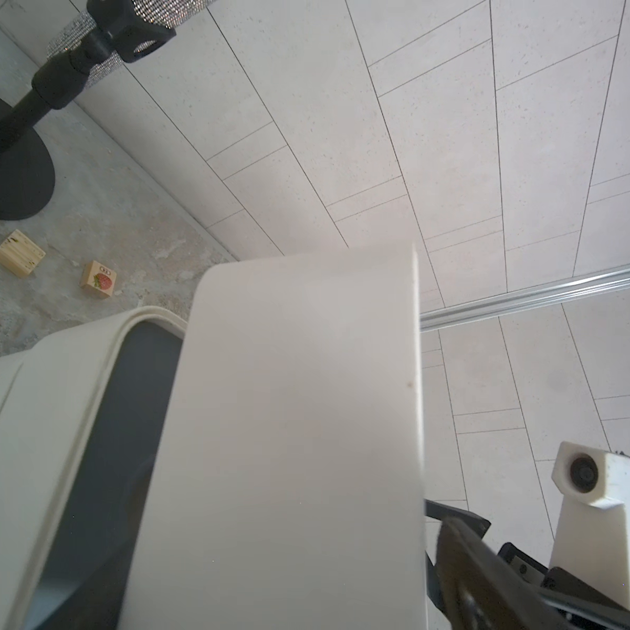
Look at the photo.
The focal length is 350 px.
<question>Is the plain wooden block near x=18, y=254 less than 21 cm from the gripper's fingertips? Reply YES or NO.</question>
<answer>NO</answer>
